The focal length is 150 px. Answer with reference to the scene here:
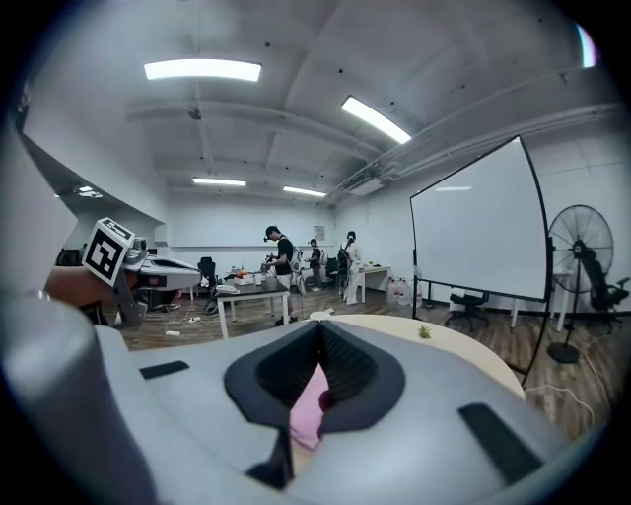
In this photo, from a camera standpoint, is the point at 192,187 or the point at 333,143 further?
the point at 192,187

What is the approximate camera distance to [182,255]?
339.1cm

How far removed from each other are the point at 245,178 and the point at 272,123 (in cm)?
206.6

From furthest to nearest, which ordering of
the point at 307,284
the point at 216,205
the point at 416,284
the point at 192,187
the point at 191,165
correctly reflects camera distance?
the point at 307,284 → the point at 216,205 → the point at 192,187 → the point at 191,165 → the point at 416,284

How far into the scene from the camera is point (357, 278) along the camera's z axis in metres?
3.072

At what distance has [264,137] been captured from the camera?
250.4 cm

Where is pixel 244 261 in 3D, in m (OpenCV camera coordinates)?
(-2.351, 0.421, 4.251)

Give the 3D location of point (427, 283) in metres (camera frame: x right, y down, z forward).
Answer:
(2.173, 0.723, 2.607)

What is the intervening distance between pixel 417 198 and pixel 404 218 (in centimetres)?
212.3

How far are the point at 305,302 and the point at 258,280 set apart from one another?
1.801m

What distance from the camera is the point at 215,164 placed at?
2.843 m

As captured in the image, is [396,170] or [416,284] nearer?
[416,284]

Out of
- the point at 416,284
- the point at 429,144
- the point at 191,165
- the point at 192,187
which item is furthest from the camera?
the point at 192,187

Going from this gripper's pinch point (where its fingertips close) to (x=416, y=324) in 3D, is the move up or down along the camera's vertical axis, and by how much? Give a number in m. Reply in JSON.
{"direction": "down", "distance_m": 0.352}

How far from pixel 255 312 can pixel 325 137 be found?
12.357 ft

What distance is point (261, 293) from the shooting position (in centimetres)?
151.5

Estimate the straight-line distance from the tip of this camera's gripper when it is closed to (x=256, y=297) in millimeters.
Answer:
1612

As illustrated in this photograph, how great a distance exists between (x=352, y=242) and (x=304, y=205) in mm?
2867

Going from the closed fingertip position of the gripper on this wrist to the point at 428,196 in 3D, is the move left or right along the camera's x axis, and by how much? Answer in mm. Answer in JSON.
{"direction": "right", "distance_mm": 1017}

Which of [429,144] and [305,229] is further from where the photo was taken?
[305,229]

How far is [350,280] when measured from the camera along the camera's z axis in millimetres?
3054

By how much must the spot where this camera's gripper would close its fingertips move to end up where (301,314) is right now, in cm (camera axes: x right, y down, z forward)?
(-36.3, 120.4, 257.0)

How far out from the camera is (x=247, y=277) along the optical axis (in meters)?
1.904

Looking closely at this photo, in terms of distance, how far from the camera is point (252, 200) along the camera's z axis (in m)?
4.462

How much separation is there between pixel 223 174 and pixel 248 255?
245.6 centimetres

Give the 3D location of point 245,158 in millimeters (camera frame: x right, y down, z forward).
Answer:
(-1785, -2149, 3017)

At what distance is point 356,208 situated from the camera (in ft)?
15.518
